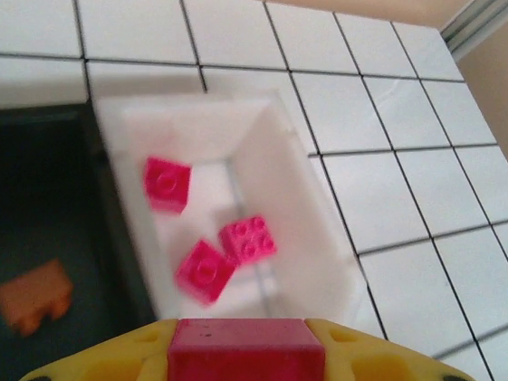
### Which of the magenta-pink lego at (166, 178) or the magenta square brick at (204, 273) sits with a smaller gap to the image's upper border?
the magenta-pink lego

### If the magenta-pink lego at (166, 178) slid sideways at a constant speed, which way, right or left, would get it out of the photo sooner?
left

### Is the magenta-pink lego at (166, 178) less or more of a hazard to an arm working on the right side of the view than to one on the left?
less

